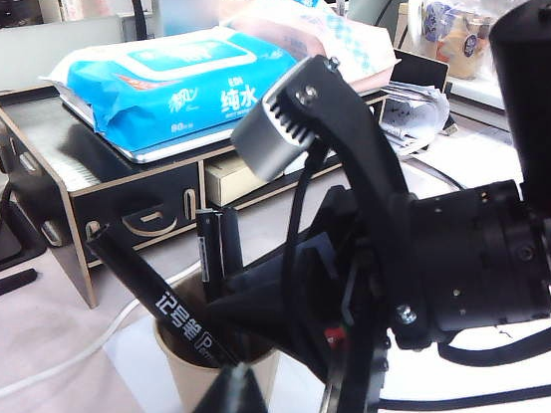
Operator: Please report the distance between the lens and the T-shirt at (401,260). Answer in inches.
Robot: no T-shirt in view
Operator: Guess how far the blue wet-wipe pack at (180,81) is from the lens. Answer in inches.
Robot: 14.0
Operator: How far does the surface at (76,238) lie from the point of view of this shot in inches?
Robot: 13.0
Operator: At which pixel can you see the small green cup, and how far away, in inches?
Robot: not in this picture
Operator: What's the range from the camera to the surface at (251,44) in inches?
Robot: 17.3
